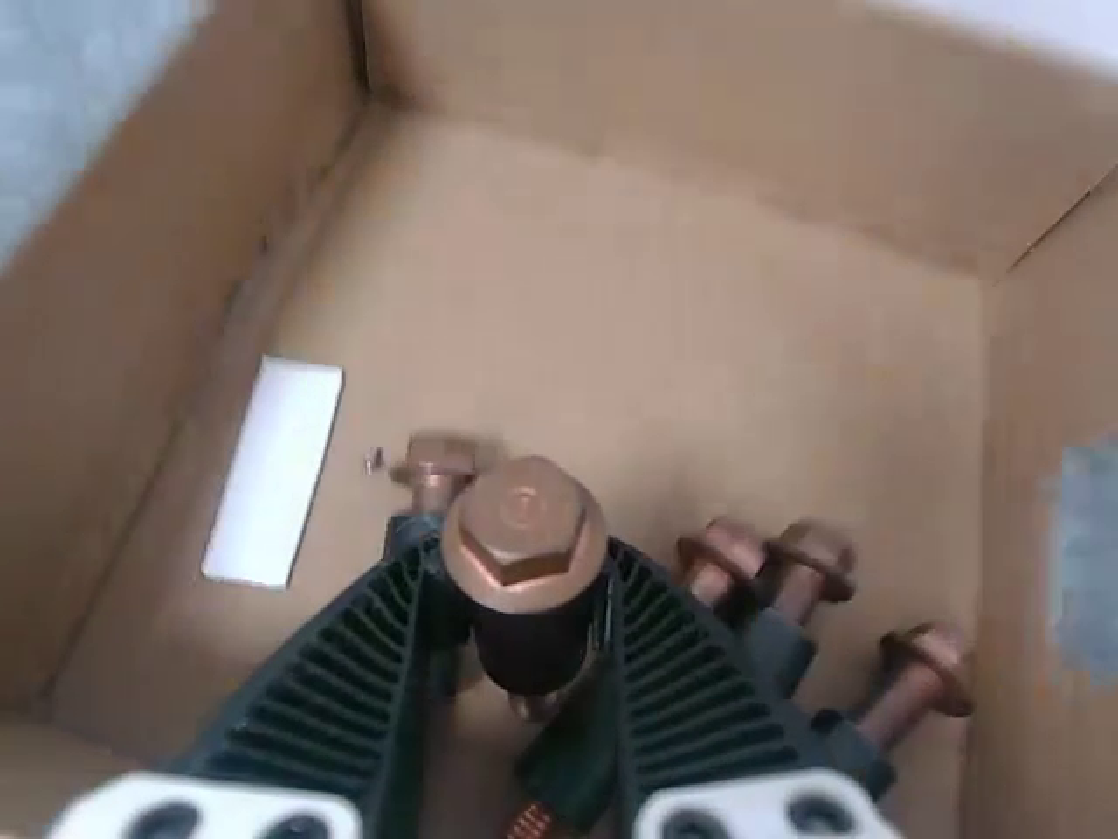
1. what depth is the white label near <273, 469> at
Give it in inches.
~7.0 inches
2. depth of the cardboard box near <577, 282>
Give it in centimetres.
~21.0 centimetres
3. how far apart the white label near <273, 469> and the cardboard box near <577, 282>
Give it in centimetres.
~8.9 centimetres
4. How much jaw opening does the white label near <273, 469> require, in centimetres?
~2.0 centimetres
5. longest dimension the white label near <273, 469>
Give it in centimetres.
~5.2 centimetres
